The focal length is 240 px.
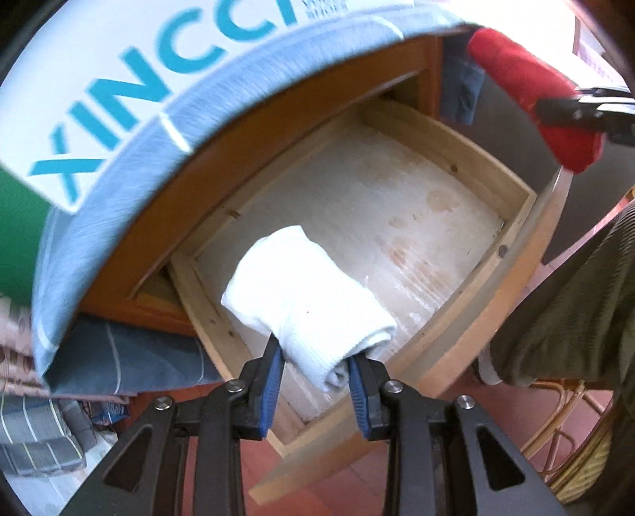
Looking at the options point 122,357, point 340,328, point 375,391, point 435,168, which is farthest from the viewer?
point 435,168

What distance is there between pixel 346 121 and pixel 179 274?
0.321 meters

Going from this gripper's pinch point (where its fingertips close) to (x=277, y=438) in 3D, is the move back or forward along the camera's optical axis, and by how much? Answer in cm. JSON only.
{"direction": "forward", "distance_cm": 3.1}

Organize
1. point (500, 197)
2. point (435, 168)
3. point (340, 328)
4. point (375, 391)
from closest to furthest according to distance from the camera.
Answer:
1. point (375, 391)
2. point (340, 328)
3. point (500, 197)
4. point (435, 168)

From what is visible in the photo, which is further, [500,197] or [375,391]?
[500,197]

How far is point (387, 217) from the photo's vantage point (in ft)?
0.866

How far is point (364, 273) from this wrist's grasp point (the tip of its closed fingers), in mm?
136

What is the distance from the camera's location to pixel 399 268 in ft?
0.793

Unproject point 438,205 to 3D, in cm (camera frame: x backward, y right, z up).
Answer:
(-25.1, 14.6, 7.8)

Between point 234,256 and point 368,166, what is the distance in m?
0.210

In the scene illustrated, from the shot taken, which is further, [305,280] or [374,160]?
[374,160]

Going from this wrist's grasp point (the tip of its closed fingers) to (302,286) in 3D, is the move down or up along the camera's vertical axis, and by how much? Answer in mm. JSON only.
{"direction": "up", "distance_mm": 29}

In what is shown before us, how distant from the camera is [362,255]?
0.845 feet

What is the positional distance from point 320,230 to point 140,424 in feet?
0.849

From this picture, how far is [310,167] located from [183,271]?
0.218 metres

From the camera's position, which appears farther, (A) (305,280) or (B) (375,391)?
(A) (305,280)

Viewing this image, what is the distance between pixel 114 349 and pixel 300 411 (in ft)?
0.612

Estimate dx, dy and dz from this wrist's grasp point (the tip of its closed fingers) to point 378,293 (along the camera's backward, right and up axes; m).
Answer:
(-0.109, 0.066, 0.014)

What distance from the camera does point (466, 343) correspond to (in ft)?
0.390

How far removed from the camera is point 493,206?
0.754 feet

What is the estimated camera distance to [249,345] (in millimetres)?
256

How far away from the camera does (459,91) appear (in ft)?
0.618

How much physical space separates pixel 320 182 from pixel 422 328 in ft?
0.714

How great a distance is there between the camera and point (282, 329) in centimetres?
10.5

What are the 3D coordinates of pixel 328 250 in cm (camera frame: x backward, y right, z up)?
(-27.1, 1.7, 2.5)

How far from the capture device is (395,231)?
0.841 ft

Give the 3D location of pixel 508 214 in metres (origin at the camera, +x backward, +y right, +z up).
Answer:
(-0.216, 0.231, 0.069)
